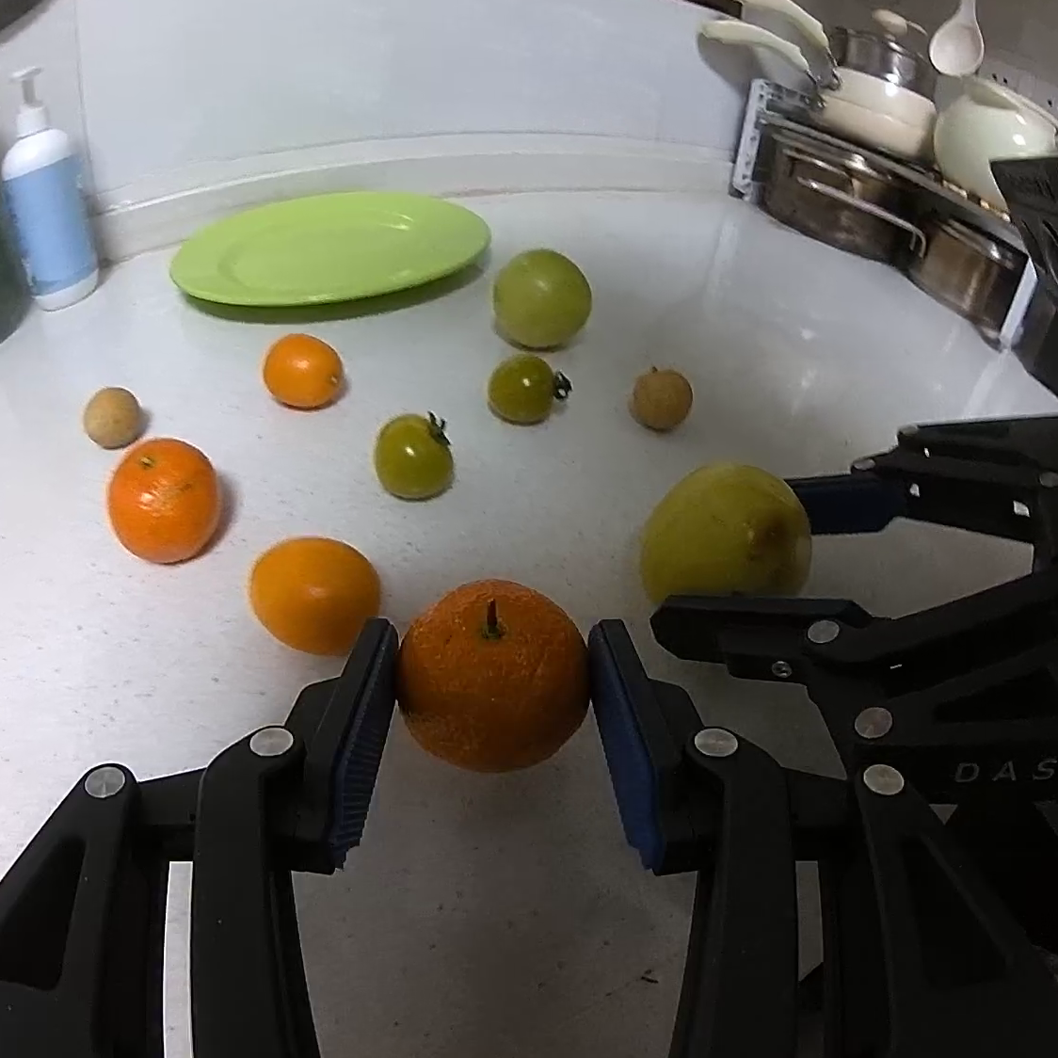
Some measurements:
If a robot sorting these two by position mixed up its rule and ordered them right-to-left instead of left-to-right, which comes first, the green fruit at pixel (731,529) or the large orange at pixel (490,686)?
the green fruit
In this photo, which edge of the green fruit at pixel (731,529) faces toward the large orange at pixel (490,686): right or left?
left
